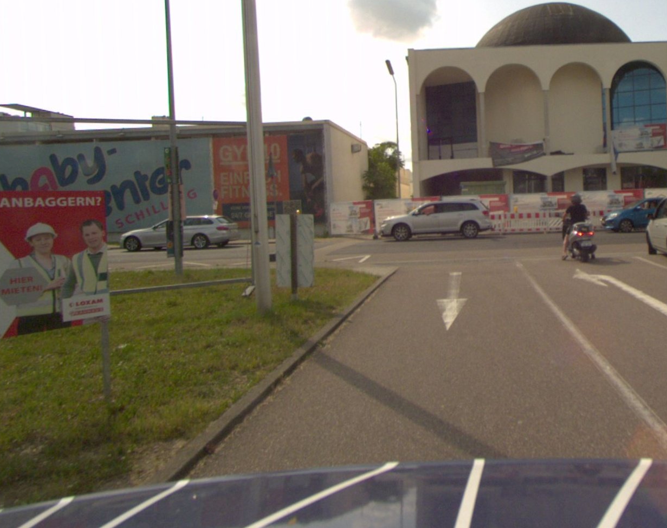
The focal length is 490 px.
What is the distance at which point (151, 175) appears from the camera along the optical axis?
3702 centimetres

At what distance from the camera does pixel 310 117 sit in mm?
34077

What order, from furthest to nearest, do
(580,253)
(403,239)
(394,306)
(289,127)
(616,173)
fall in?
(289,127), (616,173), (403,239), (580,253), (394,306)

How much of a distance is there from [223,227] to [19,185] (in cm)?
2208

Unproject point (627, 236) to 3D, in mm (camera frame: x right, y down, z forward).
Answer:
(11750, -962, 17468)

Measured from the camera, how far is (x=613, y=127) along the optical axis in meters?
29.4

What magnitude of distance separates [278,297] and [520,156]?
26.5m

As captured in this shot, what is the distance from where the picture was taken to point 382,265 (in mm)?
15172

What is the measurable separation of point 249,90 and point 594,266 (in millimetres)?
8603

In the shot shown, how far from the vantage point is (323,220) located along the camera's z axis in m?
34.2

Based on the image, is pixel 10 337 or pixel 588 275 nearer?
pixel 10 337

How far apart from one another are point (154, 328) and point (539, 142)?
30.1m

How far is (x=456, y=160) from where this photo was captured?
102 ft

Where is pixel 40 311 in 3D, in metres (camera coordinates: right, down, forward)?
(-1.93, 0.30, 4.32)

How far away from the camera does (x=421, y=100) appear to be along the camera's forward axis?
3298 cm

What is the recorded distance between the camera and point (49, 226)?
14.1 ft

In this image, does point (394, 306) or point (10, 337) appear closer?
point (10, 337)

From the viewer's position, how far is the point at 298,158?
34.1 meters

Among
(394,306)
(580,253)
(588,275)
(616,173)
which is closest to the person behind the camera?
(394,306)

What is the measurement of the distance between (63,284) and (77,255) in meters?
0.22

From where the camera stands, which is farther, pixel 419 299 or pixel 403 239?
pixel 403 239

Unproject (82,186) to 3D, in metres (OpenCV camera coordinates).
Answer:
(-15.33, -5.34, 38.31)

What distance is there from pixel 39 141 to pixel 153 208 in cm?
859
